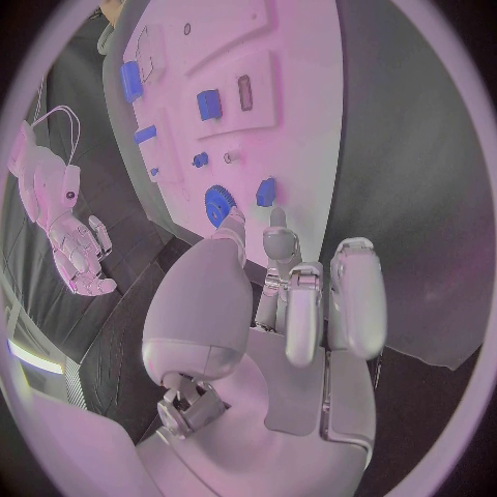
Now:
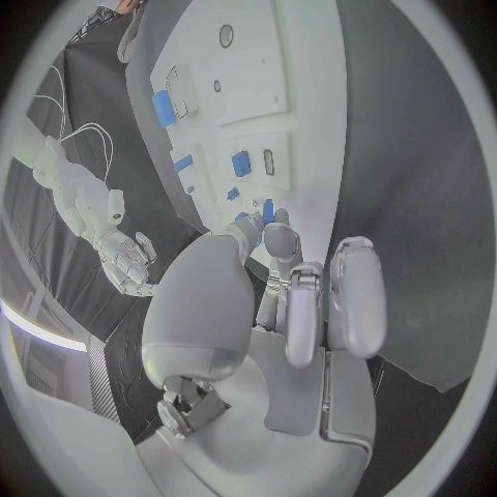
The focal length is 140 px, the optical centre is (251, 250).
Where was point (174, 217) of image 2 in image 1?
[147, 224]
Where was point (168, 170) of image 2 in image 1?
[135, 160]
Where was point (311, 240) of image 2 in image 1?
[305, 199]
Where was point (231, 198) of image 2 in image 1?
[198, 164]
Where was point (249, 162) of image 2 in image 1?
[219, 103]
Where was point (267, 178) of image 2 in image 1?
[243, 117]
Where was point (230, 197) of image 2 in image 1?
[197, 162]
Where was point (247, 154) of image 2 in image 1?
[218, 93]
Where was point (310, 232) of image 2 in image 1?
[303, 186]
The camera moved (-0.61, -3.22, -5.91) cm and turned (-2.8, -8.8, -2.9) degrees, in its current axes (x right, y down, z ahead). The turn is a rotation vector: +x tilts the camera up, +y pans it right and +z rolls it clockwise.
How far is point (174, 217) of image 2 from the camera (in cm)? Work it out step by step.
In image 1: (147, 224)
Lens distortion: too large to triangulate
Depth by eye ≈ 121.5 cm
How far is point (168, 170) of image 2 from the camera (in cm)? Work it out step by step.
In image 1: (135, 160)
Lens distortion: too large to triangulate
Depth by eye ≈ 43.6 cm
